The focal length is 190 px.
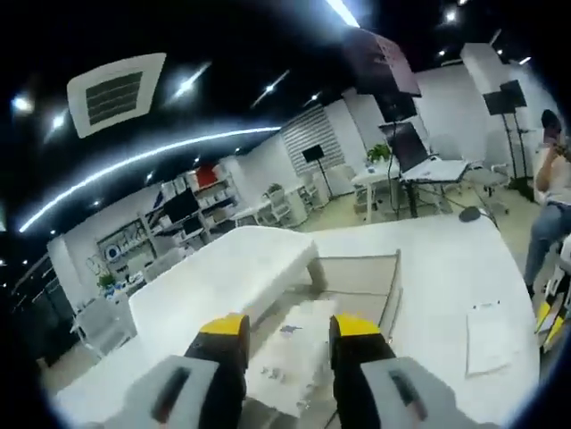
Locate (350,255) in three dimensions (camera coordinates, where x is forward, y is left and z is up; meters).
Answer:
(0.608, -0.205, -0.097)

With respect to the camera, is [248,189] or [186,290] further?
[248,189]

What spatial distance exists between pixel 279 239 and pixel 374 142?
471.1cm

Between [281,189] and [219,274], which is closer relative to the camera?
[219,274]

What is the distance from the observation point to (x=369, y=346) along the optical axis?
0.066 meters

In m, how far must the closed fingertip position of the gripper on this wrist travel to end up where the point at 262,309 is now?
0.060

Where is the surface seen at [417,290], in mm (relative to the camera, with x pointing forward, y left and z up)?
(331, -284, -142)

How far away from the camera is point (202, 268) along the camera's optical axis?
0.745 feet

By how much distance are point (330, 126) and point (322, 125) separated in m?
0.224

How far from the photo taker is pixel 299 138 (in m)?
4.847

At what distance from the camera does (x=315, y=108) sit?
428.1 centimetres

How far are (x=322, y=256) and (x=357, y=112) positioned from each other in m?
4.570

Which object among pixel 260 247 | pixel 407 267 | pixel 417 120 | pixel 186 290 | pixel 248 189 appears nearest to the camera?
pixel 186 290

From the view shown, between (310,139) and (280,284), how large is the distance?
5.179 meters

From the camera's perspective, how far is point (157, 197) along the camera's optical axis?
13.397 ft

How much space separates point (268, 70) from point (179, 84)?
4.694ft

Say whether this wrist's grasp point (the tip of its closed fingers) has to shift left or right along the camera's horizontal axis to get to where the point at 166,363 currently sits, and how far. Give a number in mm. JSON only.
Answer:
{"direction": "left", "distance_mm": 47}

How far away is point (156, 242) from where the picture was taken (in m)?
3.762

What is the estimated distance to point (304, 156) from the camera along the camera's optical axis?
4.916m

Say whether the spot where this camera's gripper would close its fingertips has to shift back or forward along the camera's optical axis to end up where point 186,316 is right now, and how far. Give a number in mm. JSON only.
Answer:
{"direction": "forward", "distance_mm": 21}

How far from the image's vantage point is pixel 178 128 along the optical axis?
2.616 m

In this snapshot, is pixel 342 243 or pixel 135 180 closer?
pixel 342 243

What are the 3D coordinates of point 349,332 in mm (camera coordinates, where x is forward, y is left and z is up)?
(81, -30, -54)

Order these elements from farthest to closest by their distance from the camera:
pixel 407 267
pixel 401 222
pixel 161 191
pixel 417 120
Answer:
pixel 161 191 > pixel 417 120 > pixel 401 222 > pixel 407 267

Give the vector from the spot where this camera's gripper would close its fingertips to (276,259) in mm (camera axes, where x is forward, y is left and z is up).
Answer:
(87, 13, 13)

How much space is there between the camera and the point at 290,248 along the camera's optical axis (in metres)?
0.227

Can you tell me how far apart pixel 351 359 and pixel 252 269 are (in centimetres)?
16.0
